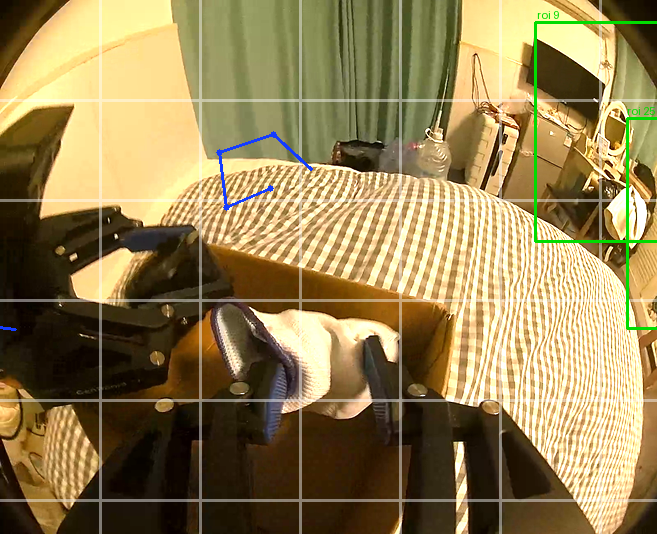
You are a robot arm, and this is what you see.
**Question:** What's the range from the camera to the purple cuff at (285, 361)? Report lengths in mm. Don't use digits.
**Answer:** one hundred one millimetres

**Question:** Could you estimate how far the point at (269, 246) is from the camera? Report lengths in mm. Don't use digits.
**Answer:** three hundred forty-three millimetres

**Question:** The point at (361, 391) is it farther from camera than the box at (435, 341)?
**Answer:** nope

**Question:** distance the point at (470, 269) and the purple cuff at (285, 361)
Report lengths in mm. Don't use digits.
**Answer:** three hundred ten millimetres

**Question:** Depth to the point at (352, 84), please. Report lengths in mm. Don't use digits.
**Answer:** one thousand seven hundred four millimetres

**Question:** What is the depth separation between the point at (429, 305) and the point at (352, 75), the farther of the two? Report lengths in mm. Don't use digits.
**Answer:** one thousand four hundred eighty-two millimetres

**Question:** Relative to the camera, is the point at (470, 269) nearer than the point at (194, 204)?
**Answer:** yep

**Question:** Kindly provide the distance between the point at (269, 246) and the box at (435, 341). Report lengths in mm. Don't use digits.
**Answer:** two hundred fifty-seven millimetres

